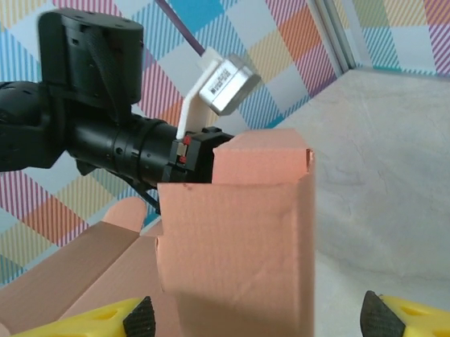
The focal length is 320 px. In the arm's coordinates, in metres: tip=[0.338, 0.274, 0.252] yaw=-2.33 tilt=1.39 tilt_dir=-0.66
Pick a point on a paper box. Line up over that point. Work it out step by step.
Paper box: pixel (236, 245)
Spot straight below the gripper: (258, 313)
Error right in the picture ~ 0.003 m
Error up in the picture ~ 0.011 m
Picture right, in the arm's axes = (cos(yaw), sin(yaw)) = (cos(-2.33), sin(-2.33)) = (-0.688, -0.725)
Picture up, in the arm's axes = (-sin(yaw), cos(yaw)) = (0.725, -0.688)
Move = error right * picture right + error up * picture up = 0.003 * (-0.688, -0.725) + 0.011 * (0.725, -0.688) = (0.006, -0.010) m
Target = tip + move = (0.338, 0.274) + (0.006, -0.010) = (0.344, 0.264) m
Distance to move = sqrt(0.006**2 + (-0.010)**2) = 0.012 m
Already lined up (within 0.02 m)? 0.012 < 0.02, so yes
